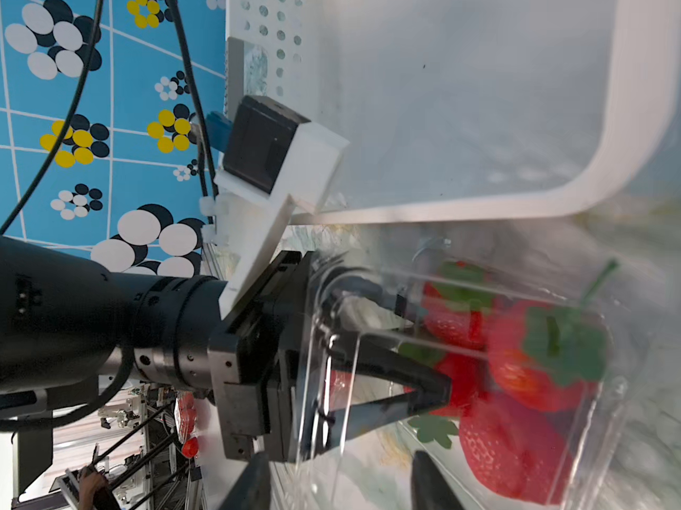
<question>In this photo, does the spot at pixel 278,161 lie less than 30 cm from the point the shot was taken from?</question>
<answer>Yes</answer>
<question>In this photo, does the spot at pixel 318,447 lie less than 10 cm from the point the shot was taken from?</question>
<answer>No</answer>
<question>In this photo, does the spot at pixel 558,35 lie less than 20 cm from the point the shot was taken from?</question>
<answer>Yes</answer>
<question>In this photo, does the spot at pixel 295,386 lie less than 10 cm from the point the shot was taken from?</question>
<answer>No</answer>
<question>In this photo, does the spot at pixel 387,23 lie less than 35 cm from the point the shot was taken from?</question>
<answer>Yes</answer>
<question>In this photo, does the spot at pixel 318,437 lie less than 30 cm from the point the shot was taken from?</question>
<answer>Yes</answer>
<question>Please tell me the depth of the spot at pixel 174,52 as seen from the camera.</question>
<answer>60.5 cm</answer>
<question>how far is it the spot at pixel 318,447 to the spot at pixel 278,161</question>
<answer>11.7 cm</answer>
